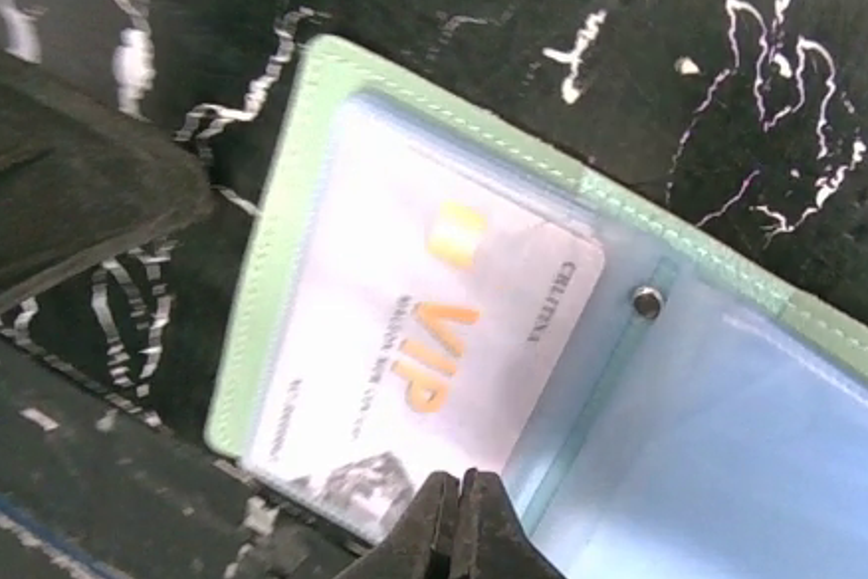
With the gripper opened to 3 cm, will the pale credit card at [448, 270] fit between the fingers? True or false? False
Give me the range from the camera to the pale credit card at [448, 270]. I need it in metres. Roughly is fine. 0.17 m
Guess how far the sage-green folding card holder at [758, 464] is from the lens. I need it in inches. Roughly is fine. 6 in
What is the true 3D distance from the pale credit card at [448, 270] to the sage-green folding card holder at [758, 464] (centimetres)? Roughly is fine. 7 cm
